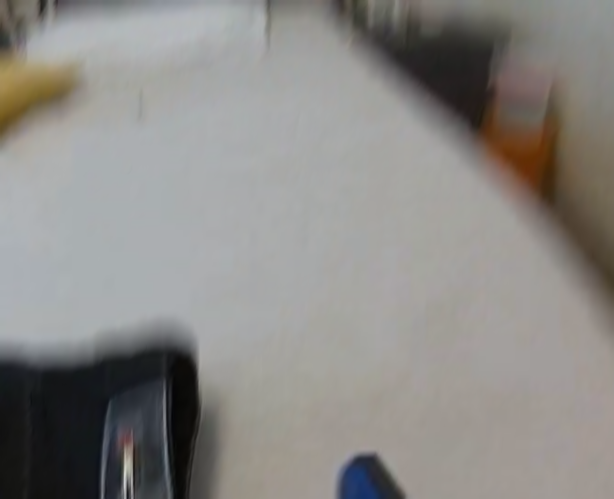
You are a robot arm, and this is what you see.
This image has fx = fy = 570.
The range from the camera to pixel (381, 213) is 55.3 cm.
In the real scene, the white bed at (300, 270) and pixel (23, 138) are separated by 67.2 cm, point to point.
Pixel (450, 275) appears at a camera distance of 45.4 cm.
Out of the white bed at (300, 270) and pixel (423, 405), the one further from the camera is the white bed at (300, 270).
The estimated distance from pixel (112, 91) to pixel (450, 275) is 89.3 cm.
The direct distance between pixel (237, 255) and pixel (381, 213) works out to 15.0 cm.
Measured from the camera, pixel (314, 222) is 54.6 cm away.
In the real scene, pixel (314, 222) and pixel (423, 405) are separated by 24.9 cm, point to point.
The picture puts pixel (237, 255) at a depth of 50.1 cm.
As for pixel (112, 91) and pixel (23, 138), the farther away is pixel (112, 91).
